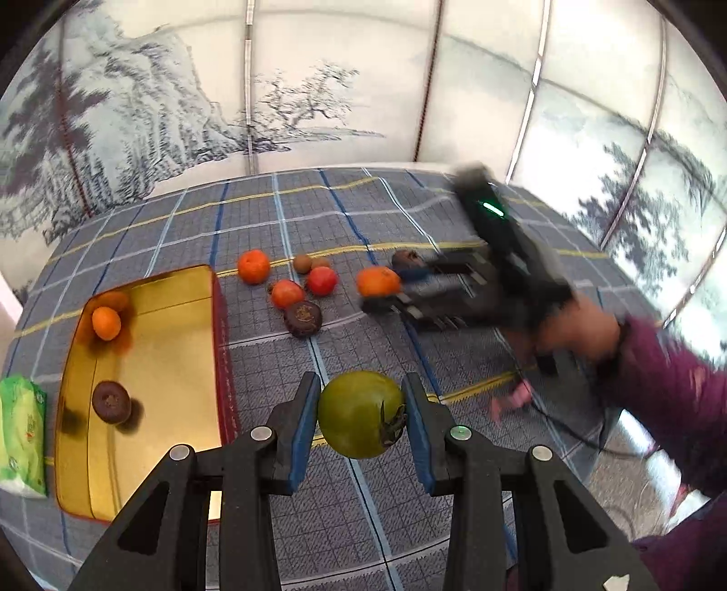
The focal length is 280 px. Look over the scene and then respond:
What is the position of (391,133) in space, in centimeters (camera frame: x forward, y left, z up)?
(69.9, -8.9, 51.1)

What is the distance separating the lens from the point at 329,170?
0.57 m

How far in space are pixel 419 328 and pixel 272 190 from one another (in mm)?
426

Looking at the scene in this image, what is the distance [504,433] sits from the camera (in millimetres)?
208

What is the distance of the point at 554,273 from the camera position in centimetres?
16.2

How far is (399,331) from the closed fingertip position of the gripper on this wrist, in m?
0.15

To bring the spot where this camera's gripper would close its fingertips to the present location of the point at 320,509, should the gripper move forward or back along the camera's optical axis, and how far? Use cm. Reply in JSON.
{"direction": "forward", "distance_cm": 3.1}

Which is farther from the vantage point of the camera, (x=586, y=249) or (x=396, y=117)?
(x=396, y=117)

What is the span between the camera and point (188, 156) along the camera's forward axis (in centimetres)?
52.8

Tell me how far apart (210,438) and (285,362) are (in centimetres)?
9.7

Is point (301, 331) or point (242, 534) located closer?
point (242, 534)

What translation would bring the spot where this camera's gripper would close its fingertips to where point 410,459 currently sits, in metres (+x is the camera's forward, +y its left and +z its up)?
(0.061, -0.038, -0.082)

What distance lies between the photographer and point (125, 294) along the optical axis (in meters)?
0.23

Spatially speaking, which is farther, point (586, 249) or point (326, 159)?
point (326, 159)

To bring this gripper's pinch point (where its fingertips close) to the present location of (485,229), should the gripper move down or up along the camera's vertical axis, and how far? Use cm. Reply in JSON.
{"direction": "up", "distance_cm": 8.6}

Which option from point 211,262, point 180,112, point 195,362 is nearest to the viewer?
point 195,362

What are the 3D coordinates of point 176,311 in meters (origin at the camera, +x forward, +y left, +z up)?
(0.267, 0.209, -0.003)

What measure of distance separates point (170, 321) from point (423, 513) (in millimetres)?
307

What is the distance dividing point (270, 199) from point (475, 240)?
0.36 meters

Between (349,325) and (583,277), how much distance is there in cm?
45.8

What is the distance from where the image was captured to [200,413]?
0.20m

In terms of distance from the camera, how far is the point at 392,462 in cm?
19.0

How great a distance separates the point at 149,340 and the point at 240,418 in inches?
5.67

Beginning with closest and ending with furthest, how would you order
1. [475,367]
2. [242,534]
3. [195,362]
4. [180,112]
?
[242,534]
[195,362]
[475,367]
[180,112]

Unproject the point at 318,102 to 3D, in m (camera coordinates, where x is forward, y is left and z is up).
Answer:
(0.572, 0.110, 0.531)

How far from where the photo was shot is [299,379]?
234mm

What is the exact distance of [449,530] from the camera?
0.15 m
